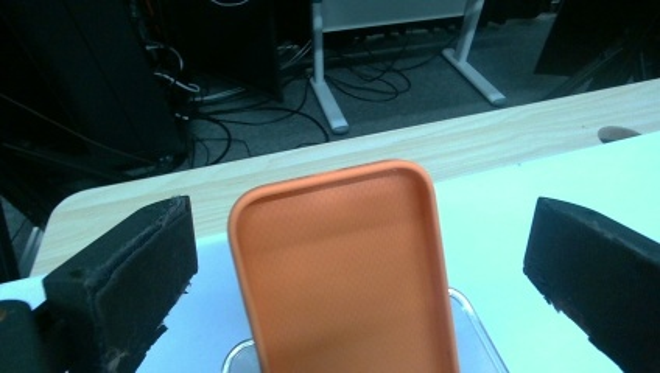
How far does the surface at 140,137 sit from the spot at 484,143?
1.098 m.
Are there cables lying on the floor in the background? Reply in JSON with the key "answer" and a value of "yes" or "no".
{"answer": "yes"}
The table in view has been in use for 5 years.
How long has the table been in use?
5 years
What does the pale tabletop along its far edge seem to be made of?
Light wood or wood laminate
Work out how far the spot at 484,143 is from the camera's viewpoint.
0.345 m.
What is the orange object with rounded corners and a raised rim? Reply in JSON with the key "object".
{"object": "phone case"}
How far is the orange phone case at 343,264 located from the surface at 72,75?
1.108 m.
